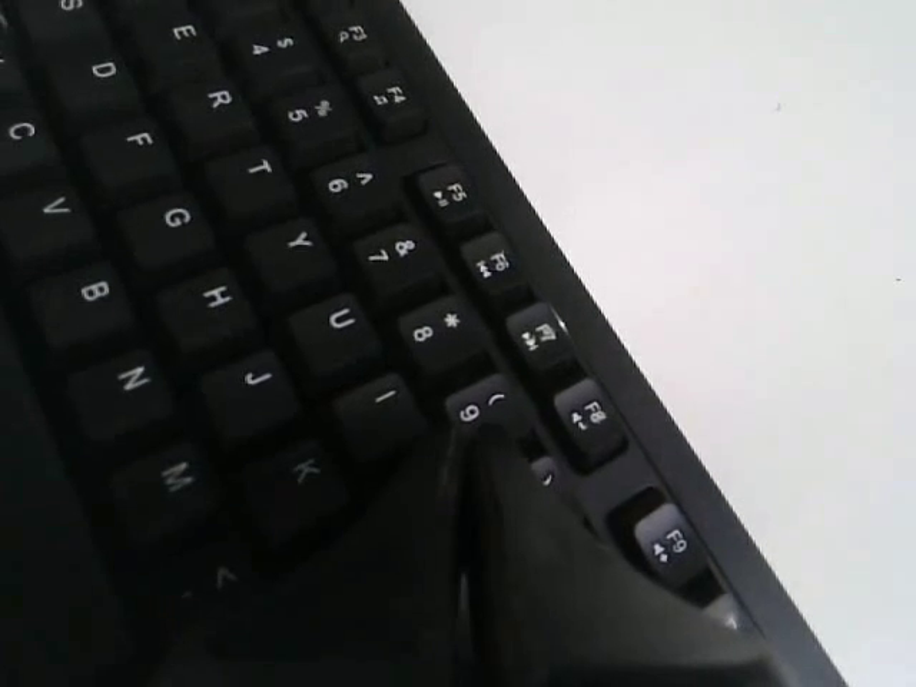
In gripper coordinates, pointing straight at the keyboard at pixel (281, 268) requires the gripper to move up.
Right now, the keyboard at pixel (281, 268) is 60 mm from the gripper tips.
